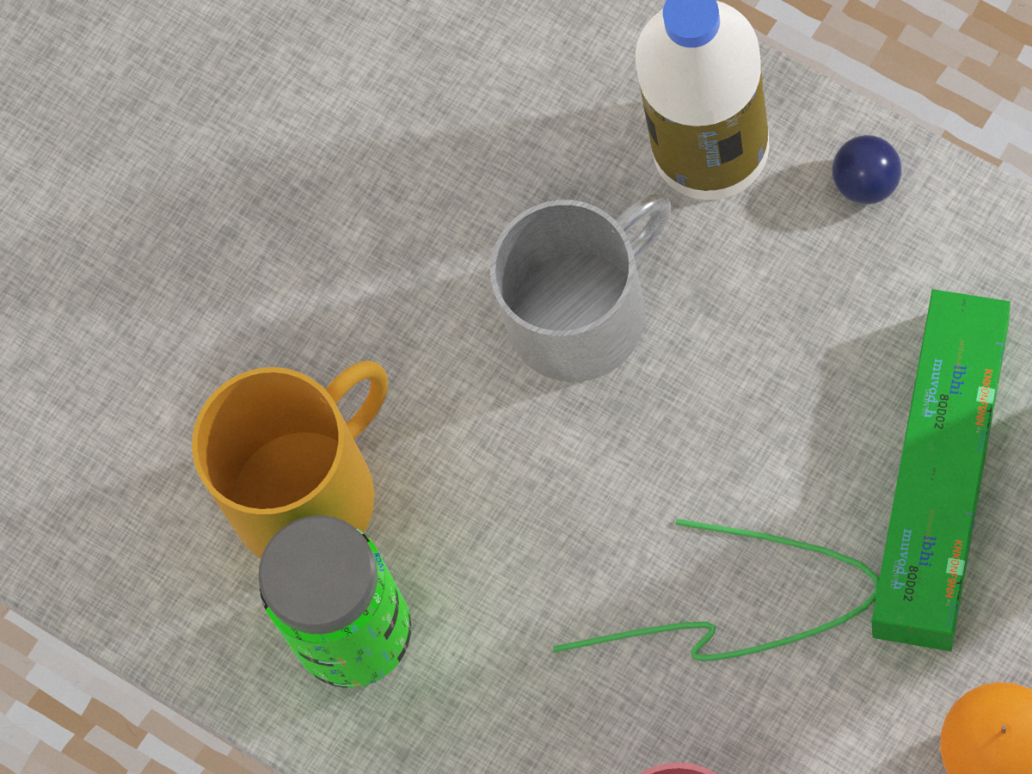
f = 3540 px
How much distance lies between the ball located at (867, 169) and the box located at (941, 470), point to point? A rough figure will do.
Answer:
0.2 meters
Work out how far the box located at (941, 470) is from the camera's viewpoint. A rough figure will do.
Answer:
1.9 meters
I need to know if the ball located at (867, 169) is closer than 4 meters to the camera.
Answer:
yes
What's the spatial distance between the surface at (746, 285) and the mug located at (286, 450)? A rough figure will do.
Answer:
0.3 meters
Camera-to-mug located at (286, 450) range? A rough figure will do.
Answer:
2.0 meters
